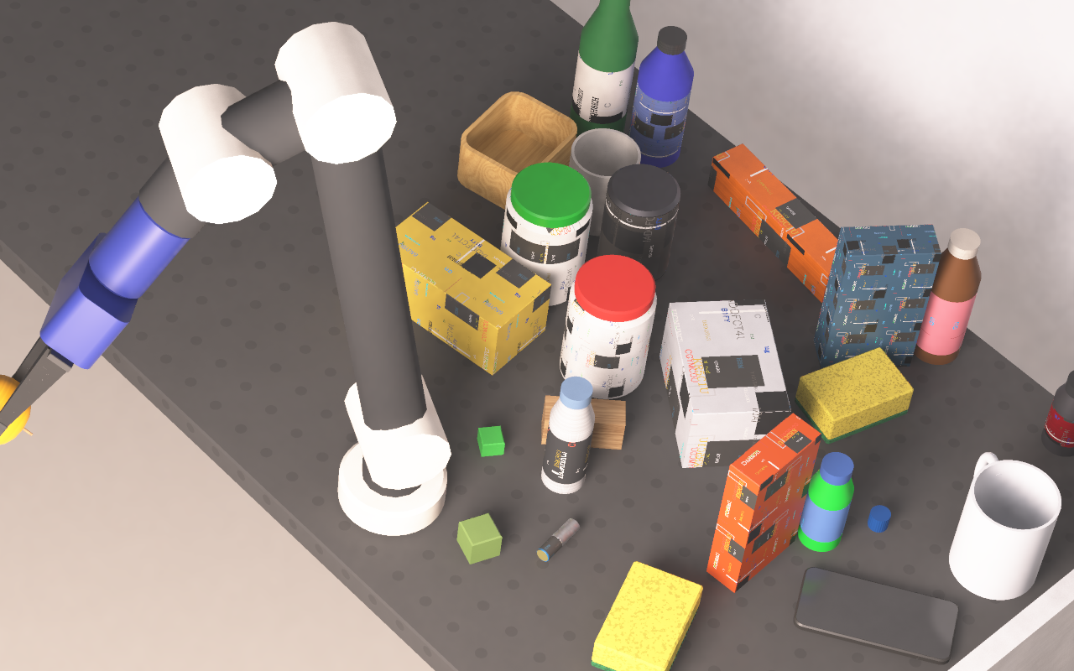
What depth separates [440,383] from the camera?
3.003 metres

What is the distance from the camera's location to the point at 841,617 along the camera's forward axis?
9.345 feet

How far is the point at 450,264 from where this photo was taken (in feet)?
9.890

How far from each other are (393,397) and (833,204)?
1.011 meters

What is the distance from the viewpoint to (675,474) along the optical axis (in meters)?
2.955

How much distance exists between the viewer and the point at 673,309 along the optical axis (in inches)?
117.53

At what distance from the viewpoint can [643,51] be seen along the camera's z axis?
3744 mm

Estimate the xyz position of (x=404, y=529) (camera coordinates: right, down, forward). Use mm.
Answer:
(-125, 183, 2865)

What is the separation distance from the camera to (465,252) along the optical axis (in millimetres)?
3027

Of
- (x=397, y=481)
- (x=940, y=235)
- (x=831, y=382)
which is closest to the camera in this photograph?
(x=397, y=481)

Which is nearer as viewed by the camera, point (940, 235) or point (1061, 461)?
point (1061, 461)

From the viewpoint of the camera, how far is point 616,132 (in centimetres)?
313.6

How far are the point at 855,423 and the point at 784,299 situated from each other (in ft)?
0.615

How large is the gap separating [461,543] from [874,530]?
402 millimetres

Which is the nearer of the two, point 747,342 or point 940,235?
point 747,342

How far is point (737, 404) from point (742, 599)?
0.619 feet

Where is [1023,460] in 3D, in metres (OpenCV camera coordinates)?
(0.481, 0.124, 3.007)
